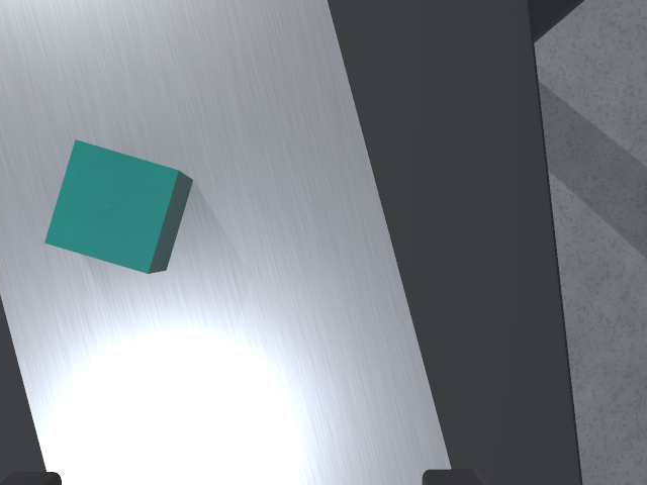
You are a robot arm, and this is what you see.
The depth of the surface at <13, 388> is 0.404 meters.
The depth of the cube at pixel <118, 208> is 0.355 meters.
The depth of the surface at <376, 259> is 0.411 meters.
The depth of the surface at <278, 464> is 0.408 meters.
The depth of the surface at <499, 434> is 0.414 meters.
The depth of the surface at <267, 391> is 0.408 meters.
